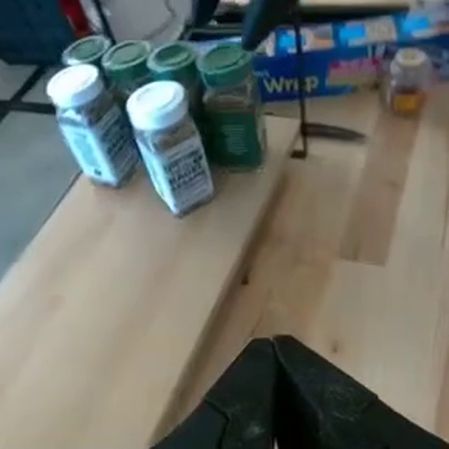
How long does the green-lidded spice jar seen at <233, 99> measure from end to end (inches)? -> 4.2 inches
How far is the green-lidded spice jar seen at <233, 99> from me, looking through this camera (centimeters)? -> 40.0 centimeters
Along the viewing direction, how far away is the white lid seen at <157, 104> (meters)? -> 0.365 meters
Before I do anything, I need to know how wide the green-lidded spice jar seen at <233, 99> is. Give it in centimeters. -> 4.6 centimeters
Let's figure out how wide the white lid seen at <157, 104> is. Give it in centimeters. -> 4.4 centimeters
